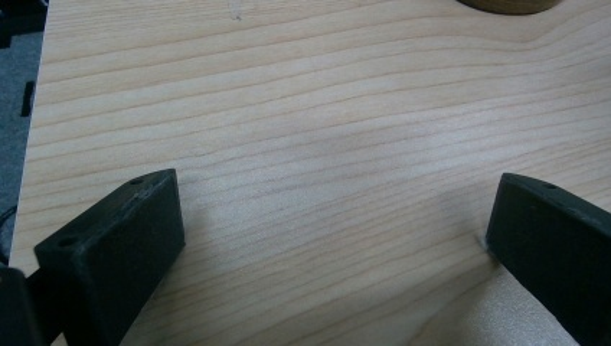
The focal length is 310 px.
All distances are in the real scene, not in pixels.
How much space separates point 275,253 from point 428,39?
0.108m

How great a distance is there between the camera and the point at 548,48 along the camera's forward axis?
0.130m

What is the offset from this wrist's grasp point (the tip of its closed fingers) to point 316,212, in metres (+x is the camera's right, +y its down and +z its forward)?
(-0.007, 0.006, -0.011)

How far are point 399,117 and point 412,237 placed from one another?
4.5cm

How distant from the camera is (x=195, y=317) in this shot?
0.290 feet

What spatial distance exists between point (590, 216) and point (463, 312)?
0.147 ft

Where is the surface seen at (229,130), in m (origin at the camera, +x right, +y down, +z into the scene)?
(-0.027, -0.015, 0.113)

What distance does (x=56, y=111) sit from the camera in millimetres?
115

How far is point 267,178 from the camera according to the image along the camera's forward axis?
0.347 feet

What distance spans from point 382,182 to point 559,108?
0.255ft

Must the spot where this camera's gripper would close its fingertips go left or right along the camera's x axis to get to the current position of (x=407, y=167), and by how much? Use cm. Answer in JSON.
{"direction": "right", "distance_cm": 2.5}

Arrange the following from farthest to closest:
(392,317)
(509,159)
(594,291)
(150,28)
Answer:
1. (150,28)
2. (509,159)
3. (392,317)
4. (594,291)

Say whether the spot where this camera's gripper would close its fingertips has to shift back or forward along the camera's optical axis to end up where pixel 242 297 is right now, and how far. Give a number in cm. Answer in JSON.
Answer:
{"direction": "back", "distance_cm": 2.2}

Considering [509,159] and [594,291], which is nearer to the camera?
[594,291]

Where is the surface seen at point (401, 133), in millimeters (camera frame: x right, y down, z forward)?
(35, -14, 113)

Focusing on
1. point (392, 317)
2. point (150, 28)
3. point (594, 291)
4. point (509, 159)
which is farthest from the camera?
point (150, 28)

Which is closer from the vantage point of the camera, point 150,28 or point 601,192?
point 601,192

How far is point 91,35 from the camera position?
13.1 cm

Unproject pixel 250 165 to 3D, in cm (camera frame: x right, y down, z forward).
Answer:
(-1.9, -0.3, 10.8)

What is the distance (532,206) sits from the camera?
71mm

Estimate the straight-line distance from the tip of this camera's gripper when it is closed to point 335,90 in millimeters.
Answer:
39

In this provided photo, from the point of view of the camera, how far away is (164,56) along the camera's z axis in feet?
0.416

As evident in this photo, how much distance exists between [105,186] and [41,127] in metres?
0.037

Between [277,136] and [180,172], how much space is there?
35 mm

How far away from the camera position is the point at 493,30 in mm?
134

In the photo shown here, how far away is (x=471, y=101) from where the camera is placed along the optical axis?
119 mm

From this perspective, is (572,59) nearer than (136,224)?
No
